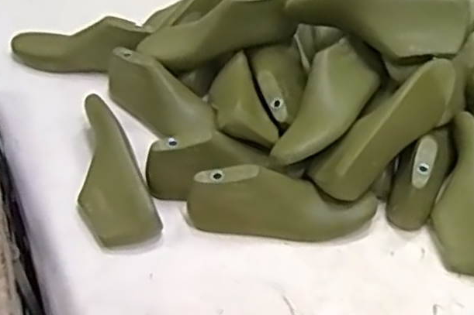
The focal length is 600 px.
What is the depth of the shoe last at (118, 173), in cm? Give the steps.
Edge pixels: (86, 97), (145, 244)
Actual size ≈ 21.1 cm
Apparent size = √((145 - 86)² + (244 - 97)²) = 158 px
Depth = focal length · actual size / apparent size = 600 · 21.1 / 158 = 80.1 cm
